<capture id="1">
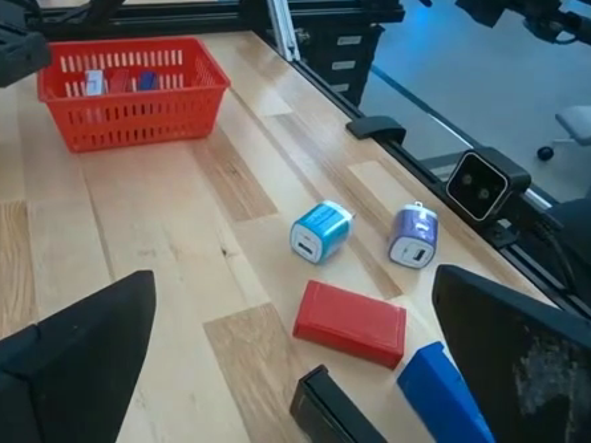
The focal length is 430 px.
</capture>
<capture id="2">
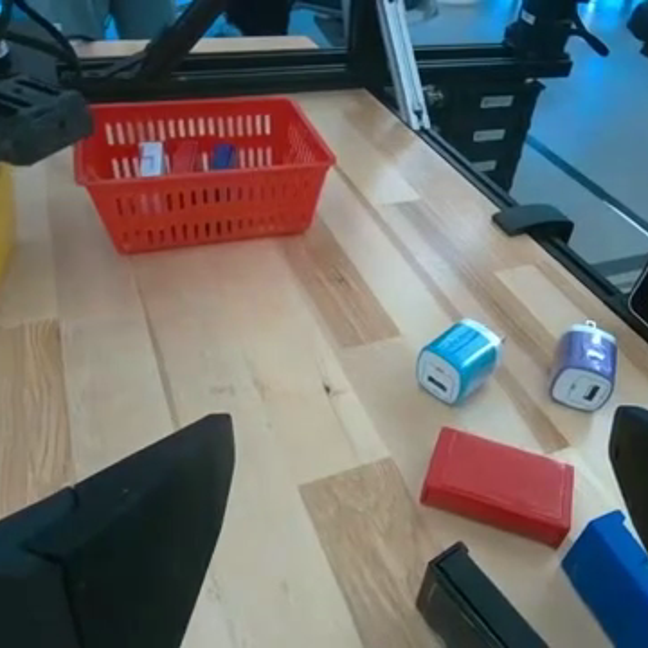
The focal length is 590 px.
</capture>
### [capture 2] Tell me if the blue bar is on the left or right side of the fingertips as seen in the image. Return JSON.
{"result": "right"}

